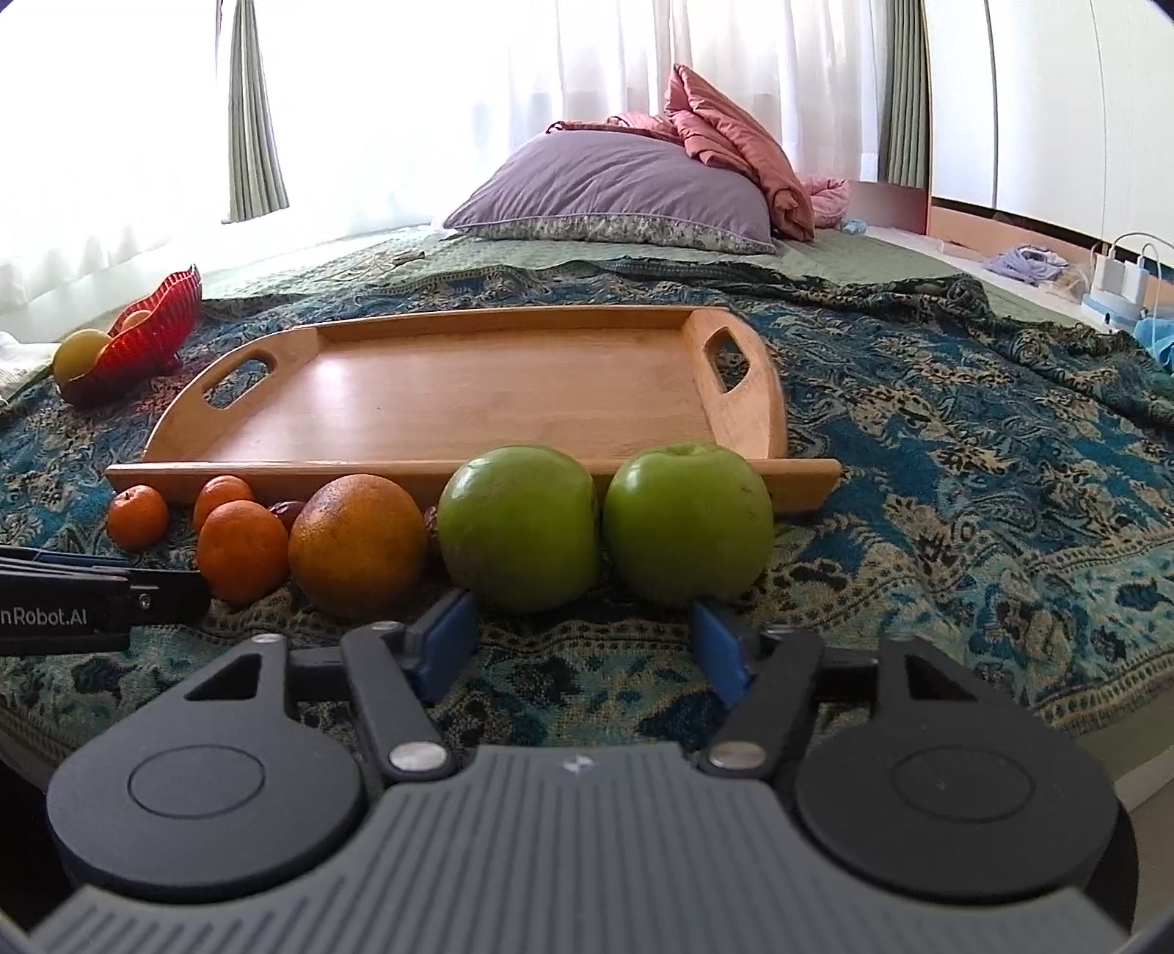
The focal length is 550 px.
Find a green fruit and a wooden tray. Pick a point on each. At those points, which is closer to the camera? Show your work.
Green fruit: pixel (519, 511), depth: about 16.2 cm
Wooden tray: pixel (401, 398), depth: about 32.2 cm
Comparison: 16.2 < 32.2
Closer: green fruit
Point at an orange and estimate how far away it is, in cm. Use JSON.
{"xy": [242, 544], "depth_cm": 17.2}
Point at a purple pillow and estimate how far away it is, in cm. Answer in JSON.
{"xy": [572, 183], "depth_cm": 97.3}
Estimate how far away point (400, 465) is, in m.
0.215
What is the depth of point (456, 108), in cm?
144.1
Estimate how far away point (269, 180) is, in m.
1.416
